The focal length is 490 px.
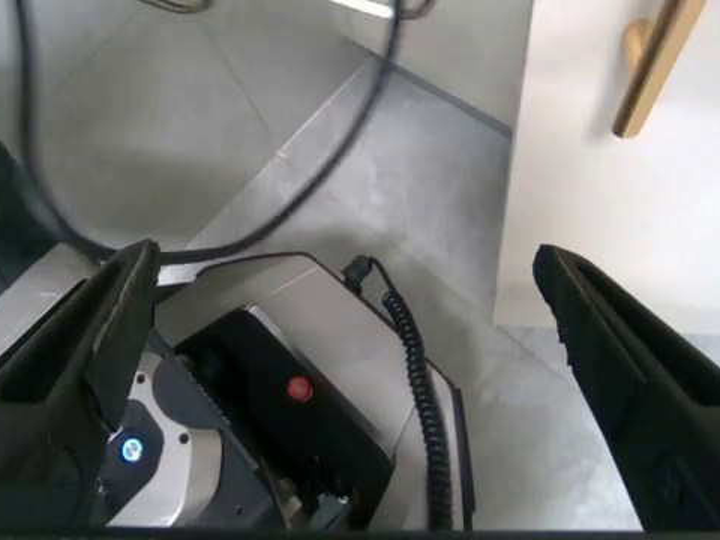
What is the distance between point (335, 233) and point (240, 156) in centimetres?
22.8

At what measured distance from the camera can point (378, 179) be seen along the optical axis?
0.860 m

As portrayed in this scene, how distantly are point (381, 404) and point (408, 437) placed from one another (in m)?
0.061

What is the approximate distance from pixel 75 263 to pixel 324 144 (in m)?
0.520

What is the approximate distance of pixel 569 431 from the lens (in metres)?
0.683

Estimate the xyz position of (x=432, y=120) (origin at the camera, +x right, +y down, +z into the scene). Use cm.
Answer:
(12.2, -25.4, 85.3)

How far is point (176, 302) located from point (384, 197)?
1.305 feet

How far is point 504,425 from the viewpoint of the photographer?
0.704 meters

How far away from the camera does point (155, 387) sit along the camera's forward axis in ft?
1.610

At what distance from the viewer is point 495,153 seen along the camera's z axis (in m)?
0.818

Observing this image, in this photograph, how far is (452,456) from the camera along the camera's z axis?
0.741 metres

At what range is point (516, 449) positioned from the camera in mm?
691

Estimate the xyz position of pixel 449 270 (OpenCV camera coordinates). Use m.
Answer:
(0.137, 0.001, 0.786)

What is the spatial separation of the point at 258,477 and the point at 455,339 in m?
0.369

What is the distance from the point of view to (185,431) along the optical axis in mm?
483

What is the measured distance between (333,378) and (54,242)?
1.428 ft

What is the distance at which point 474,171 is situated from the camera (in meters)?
0.822

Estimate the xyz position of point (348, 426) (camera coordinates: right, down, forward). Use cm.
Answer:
(-1.8, 23.0, 72.7)
